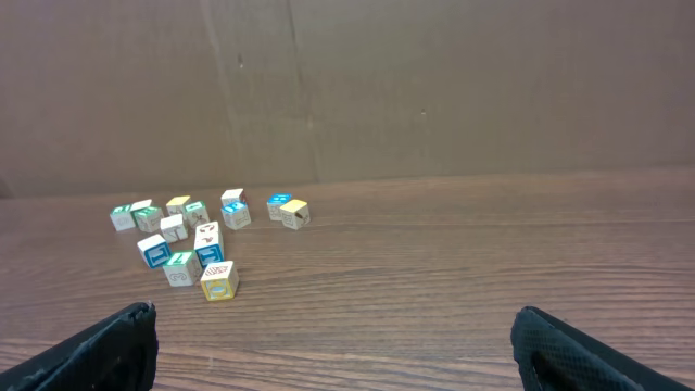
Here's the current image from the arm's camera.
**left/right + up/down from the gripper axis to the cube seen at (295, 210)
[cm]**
The gripper should go 7 cm to the left and 16 cm down.

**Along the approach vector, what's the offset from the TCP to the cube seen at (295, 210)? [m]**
0.37 m or so.

